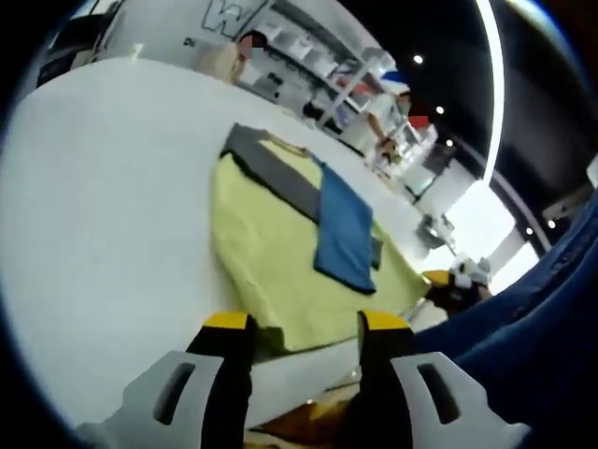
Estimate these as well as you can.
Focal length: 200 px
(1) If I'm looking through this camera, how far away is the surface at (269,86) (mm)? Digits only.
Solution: 2218
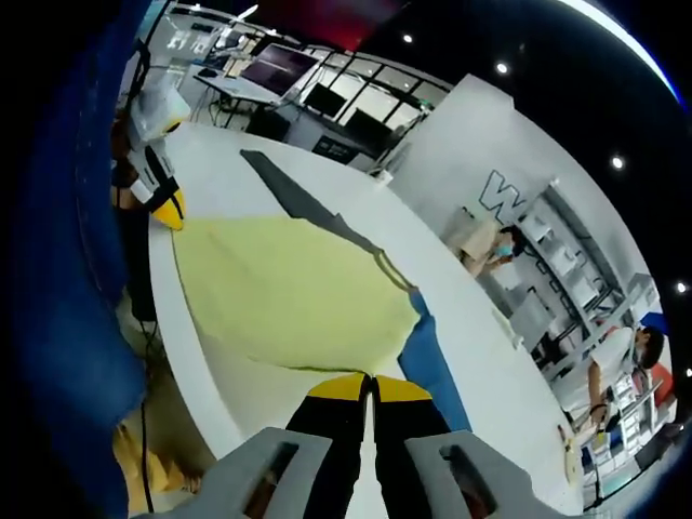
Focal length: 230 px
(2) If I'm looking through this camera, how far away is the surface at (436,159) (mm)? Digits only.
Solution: 2635
